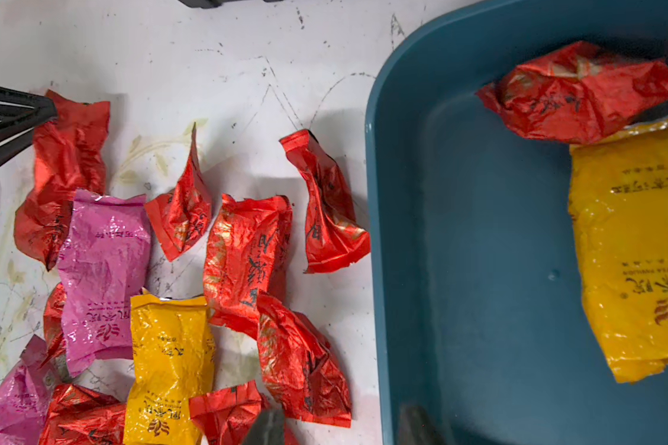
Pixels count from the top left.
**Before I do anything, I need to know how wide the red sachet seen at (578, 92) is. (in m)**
I'd estimate 0.044m.

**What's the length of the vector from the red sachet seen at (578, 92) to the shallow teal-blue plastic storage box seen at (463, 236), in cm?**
Roughly 9.4cm.

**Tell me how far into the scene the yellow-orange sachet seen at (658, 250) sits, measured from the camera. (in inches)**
Estimated at 6.9in.

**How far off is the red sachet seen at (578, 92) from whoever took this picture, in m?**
Maybe 0.189m.

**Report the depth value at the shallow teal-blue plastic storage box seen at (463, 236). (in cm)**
I'd estimate 24.2cm.

